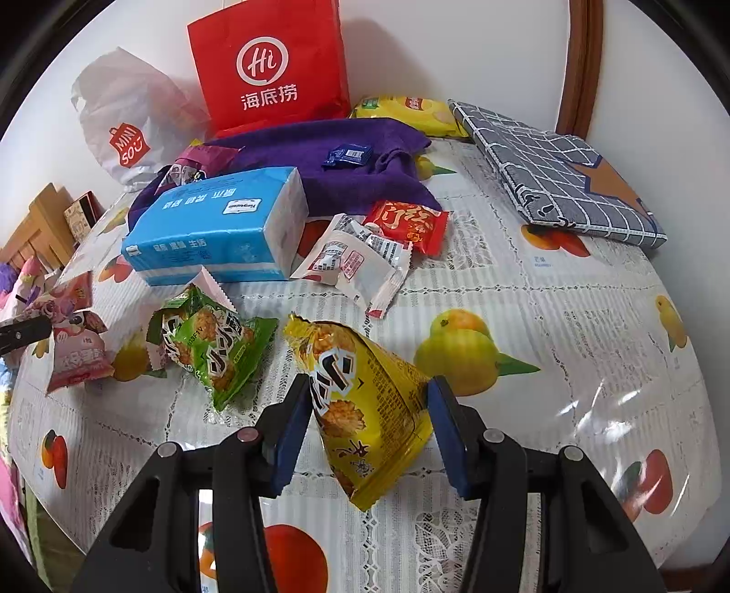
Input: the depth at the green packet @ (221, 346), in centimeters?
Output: 13.7
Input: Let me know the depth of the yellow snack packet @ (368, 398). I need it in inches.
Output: 3.5
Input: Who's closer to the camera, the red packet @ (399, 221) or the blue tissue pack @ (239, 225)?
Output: blue tissue pack
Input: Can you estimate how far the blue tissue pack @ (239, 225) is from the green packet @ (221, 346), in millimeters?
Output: 77
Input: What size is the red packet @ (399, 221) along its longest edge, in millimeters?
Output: 62
